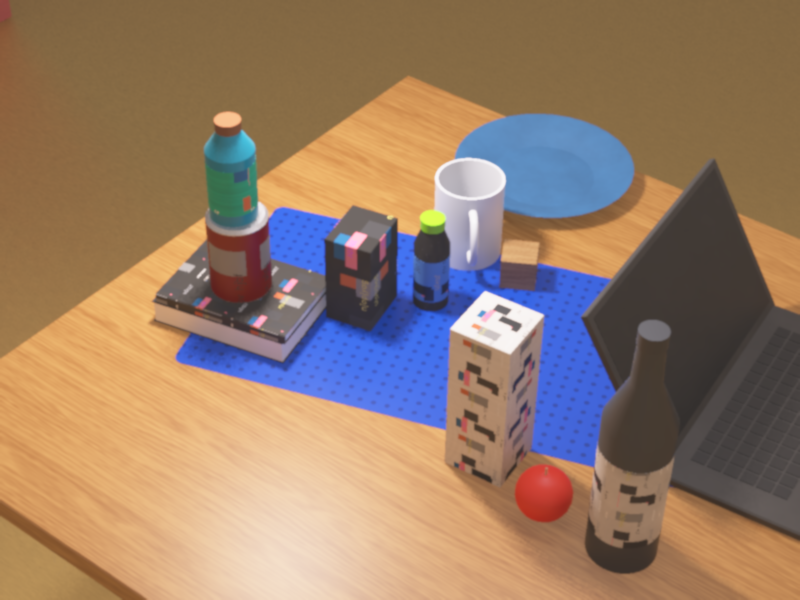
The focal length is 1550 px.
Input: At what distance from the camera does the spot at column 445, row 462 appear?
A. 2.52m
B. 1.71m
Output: B
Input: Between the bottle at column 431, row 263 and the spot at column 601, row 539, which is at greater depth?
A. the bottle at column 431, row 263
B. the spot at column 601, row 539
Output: A
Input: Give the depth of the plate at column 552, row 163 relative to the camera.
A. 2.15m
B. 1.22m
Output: A
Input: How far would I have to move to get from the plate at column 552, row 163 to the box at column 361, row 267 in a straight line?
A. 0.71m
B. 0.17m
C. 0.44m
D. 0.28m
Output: C
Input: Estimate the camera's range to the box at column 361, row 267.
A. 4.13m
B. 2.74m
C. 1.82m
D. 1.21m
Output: C
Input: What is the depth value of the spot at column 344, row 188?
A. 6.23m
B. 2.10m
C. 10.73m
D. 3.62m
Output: B
